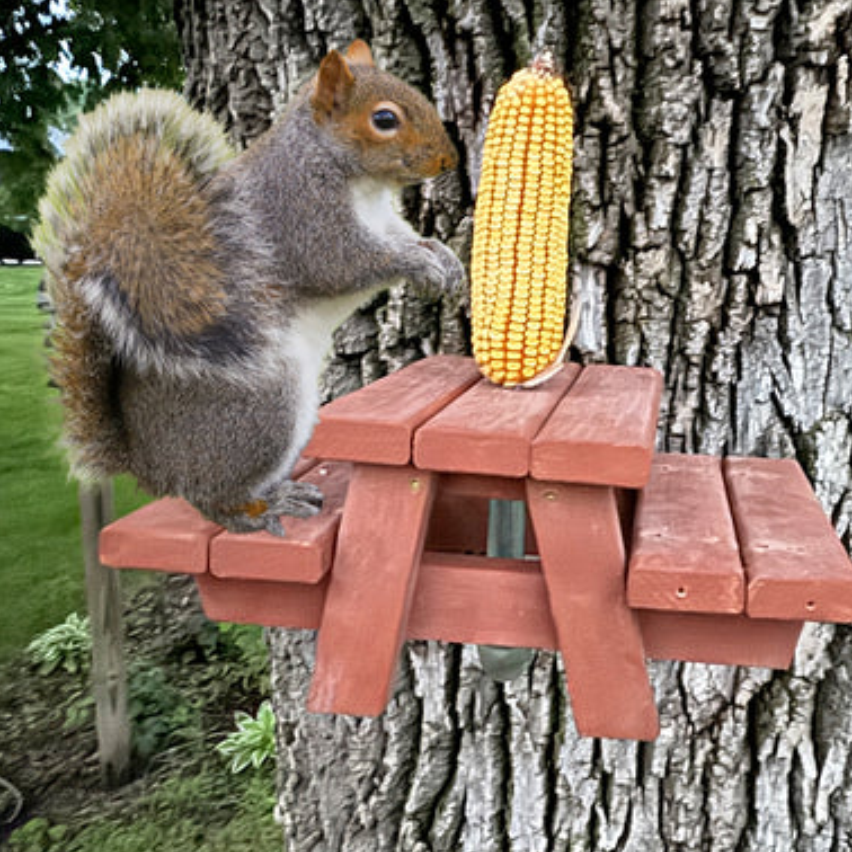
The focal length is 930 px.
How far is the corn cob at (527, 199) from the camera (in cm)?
57.4
